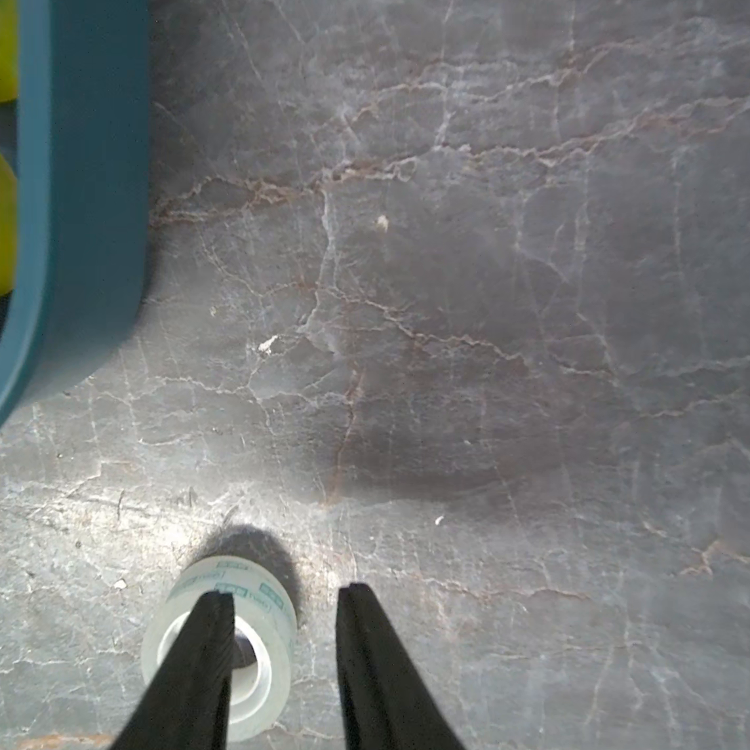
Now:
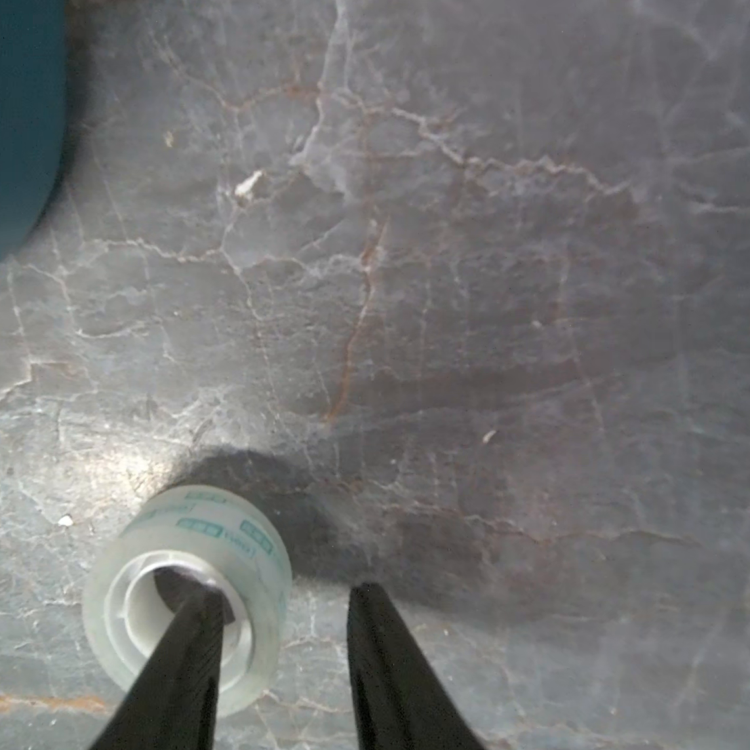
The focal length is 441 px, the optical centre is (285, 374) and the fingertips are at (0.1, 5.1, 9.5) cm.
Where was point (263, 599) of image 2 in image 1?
[278, 645]
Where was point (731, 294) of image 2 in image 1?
[592, 425]
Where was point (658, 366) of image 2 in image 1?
[550, 472]
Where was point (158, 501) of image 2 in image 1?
[196, 569]
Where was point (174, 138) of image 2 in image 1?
[217, 311]
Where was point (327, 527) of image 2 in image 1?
[323, 588]
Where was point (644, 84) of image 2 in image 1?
[525, 293]
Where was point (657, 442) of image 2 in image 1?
[554, 525]
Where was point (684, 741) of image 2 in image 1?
out of view
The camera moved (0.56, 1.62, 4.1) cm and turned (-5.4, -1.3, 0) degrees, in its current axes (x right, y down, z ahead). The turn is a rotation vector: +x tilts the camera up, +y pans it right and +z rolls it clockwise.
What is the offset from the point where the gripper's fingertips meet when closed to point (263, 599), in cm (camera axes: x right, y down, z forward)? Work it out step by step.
In image 1: (278, 645)
Lens distortion: small
With the camera's turn undone = (278, 645) rotated by (5.4, 1.3, 0) degrees = (288, 591)
Parallax in x = 288 - 263 = 25 px
Pixels from centre = 288 - 285 = 3 px
Depth = (focal length * move right - pixels from centre * move ahead) / parallax = (441 * 0.56 - 3 * 4.1) / 25 = (246.96 - 12.3) / 25 = 234.66 / 25 = 9.4 cm
Right of the camera: about -0.5 cm
Down from the camera: about 4.5 cm
From the fingertips = (right, down, depth) - fingertips = (-0.5, 4.5, 9.4) - (0.1, 5.1, 9.5) = (-0.6, -0.6, -0.1) cm
Would closing now pinch that exact spot? yes
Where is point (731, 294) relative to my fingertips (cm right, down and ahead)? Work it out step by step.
In image 1: (592, 425)
Lens distortion: small
With the camera's turn undone = (592, 425) rotated by (5.4, 1.3, 0) degrees = (605, 384)
Parallax in x = 605 - 731 = -126 px
Pixels from centre = 605 - 285 = 320 px
Depth = (focal length * move right - pixels from centre * move ahead) / parallax = (441 * 0.56 - 320 * 4.1) / (-126) = (246.96 - 1312) / (-126) = -1065.04 / (-126) = 8.5 cm
Right of the camera = (x - centre x) * depth / focal length = (731 - 285) * 8.5 / 441 = 8.6 cm
Down from the camera = (y - centre y) * depth / focal length = (294 - 374) * 8.5 / 441 = -1.5 cm
From the fingertips = (right, down, depth) - fingertips = (8.6, -1.5, 8.5) - (0.1, 5.1, 9.5) = (8.5, -6.6, -1.0) cm
Would closing now pinch that exact spot? no
